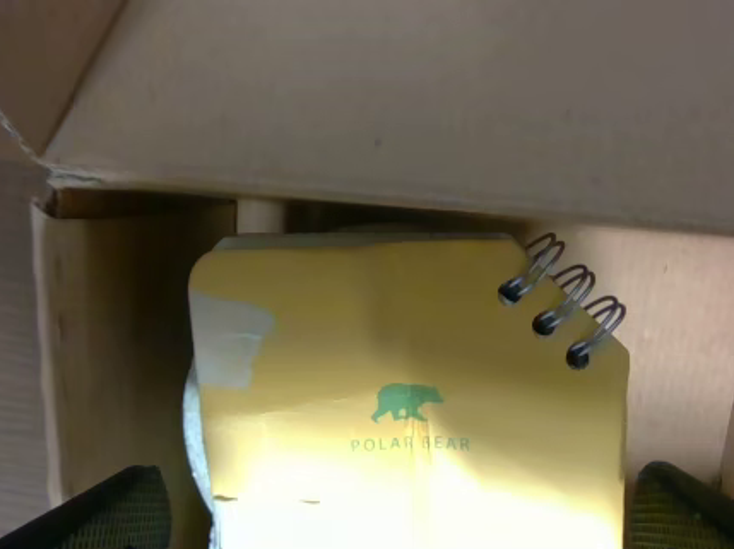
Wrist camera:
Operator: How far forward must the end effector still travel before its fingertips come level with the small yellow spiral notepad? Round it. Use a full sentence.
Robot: The approach-axis offset between the TCP and the small yellow spiral notepad is 1 cm.
